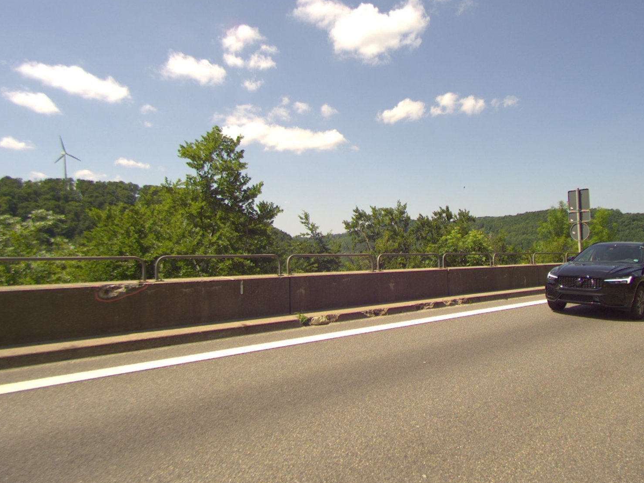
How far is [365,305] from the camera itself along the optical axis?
9.32 metres

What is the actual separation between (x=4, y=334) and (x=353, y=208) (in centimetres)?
1684

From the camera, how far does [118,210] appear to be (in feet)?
50.4

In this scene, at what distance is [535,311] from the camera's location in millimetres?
9385

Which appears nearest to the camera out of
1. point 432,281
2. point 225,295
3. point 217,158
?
point 225,295

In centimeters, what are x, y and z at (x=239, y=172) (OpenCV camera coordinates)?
(-287, -231, 1533)

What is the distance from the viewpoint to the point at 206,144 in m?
13.7

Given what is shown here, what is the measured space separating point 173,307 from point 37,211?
1377cm

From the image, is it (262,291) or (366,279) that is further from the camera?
(366,279)

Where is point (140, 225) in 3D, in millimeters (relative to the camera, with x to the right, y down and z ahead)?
(-6598, -563, 16219)

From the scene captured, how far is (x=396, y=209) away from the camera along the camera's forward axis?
2226 centimetres

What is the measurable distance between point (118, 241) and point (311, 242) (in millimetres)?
7181

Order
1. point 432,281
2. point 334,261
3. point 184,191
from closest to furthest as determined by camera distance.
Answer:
point 432,281 → point 184,191 → point 334,261

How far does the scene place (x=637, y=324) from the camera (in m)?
7.86

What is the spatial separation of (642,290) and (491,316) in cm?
321

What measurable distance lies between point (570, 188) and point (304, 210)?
11101mm

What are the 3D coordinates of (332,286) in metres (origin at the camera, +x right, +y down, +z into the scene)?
(0.23, 0.91, 9.04)

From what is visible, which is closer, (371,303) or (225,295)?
(225,295)

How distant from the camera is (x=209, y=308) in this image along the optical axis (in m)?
7.45

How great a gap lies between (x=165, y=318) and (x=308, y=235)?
11.2m

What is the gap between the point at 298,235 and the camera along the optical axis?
709 inches

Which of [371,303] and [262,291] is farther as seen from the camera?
[371,303]

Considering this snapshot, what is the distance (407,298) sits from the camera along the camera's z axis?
409 inches
